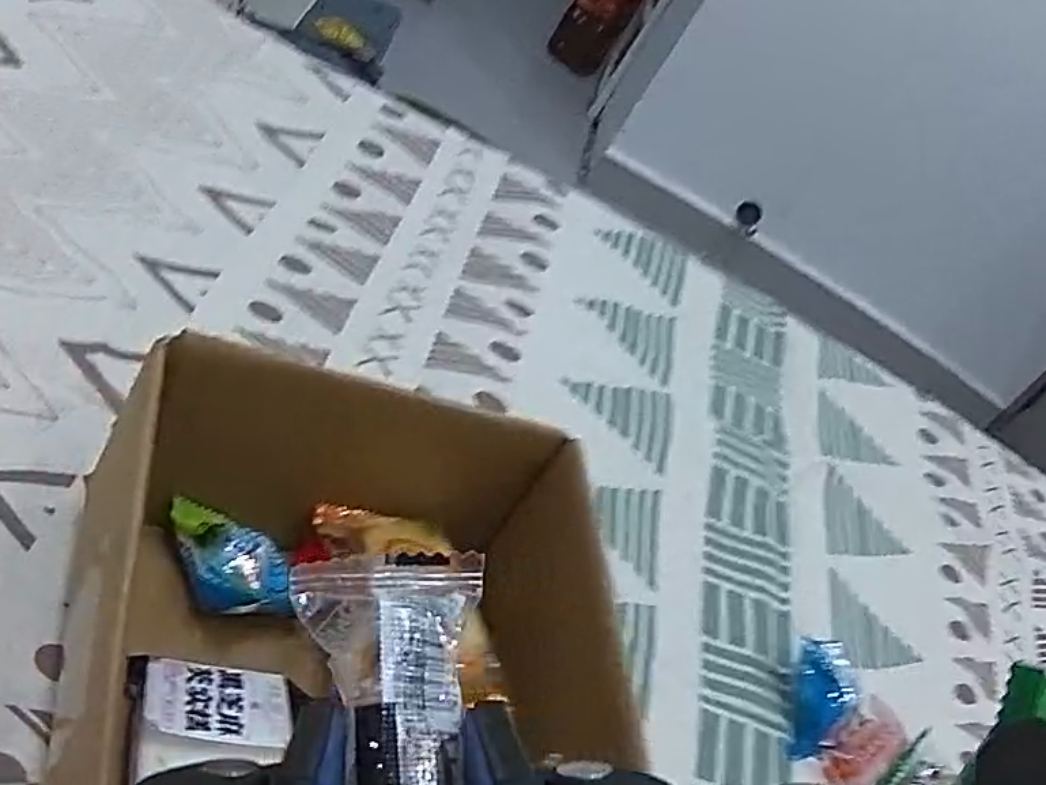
If a printed copy of the photo were rotated by 180 degrees once, where would the blue packet @ (227, 563) be, left or right?
a. right
b. left
a
If the white packet @ (212, 709) slid sideways at a constant speed, which way, right or left, would get it out of the photo later?
a. right
b. left
a
